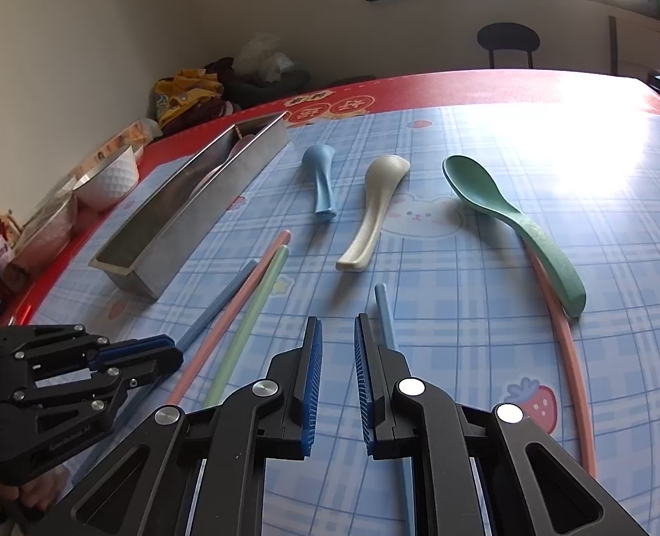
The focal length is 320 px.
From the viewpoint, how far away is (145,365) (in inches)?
6.16

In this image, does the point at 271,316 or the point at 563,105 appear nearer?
the point at 271,316

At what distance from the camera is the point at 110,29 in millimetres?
650

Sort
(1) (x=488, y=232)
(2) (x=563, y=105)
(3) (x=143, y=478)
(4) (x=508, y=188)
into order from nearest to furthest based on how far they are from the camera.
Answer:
(3) (x=143, y=478) < (1) (x=488, y=232) < (4) (x=508, y=188) < (2) (x=563, y=105)

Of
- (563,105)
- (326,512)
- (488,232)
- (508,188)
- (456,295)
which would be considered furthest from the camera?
(563,105)

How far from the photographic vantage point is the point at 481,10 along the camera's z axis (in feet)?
2.563

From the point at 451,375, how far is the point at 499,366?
2.4 cm

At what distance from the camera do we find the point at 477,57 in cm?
93.0

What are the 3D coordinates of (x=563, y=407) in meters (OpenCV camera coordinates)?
(0.102, 0.063, 0.101)

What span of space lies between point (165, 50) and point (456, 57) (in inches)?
45.83

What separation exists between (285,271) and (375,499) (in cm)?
15.3

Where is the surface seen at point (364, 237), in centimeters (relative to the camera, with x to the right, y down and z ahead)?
(2.3, -2.0, 20.4)

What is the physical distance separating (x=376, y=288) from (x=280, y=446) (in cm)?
12.3

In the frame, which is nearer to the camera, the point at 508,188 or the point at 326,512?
the point at 326,512

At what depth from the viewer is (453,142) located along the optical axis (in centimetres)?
27.7

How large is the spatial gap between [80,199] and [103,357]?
472 millimetres

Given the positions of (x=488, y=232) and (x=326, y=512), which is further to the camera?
(x=488, y=232)

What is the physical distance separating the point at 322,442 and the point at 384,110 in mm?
397

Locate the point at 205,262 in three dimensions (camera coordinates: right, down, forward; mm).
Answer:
(-105, -4, 252)

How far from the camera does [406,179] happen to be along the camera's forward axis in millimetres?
252

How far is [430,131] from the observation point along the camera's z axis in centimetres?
30.6

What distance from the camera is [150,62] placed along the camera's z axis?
0.858 metres

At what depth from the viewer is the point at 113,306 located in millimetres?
251
